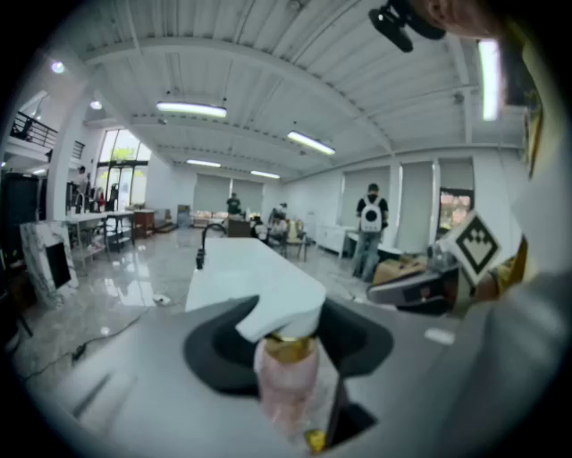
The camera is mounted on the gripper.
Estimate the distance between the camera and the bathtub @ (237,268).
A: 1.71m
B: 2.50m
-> A
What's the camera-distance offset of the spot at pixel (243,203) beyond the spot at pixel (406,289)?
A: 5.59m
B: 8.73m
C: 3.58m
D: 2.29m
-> A
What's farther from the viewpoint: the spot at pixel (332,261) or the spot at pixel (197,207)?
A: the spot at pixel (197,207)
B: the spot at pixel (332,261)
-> A
